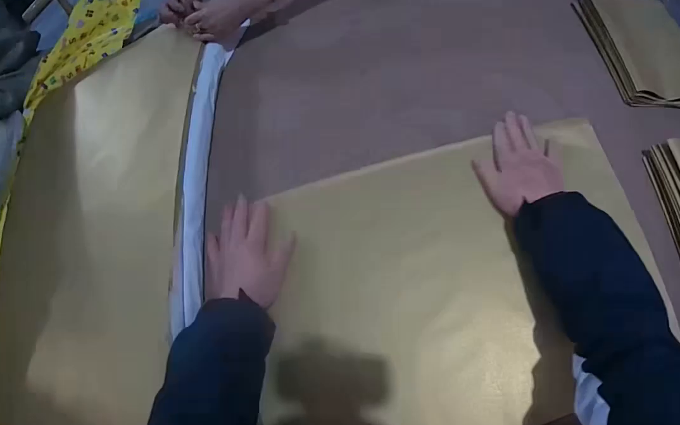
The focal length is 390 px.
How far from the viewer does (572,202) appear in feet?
1.155

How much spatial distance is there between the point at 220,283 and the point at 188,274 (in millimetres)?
44

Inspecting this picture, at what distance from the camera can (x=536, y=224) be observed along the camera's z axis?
0.367 meters

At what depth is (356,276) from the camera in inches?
16.68

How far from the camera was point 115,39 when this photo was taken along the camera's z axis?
72.0cm

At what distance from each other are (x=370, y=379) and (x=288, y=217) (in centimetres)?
20.8

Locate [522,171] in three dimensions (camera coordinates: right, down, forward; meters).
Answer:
(0.203, -0.051, 0.406)

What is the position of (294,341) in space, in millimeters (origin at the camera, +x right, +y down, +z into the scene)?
(-52, 138, 407)

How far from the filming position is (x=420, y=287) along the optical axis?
0.407 meters

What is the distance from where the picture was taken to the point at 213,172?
20.81 inches

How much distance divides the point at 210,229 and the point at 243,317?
143 mm

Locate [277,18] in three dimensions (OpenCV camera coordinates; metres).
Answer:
(-0.131, -0.364, 0.663)

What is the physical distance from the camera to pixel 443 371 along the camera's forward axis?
36.6 centimetres

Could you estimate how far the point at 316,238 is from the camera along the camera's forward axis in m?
0.449

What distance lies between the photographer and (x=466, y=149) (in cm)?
46.4

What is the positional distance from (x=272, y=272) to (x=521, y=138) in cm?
33.7
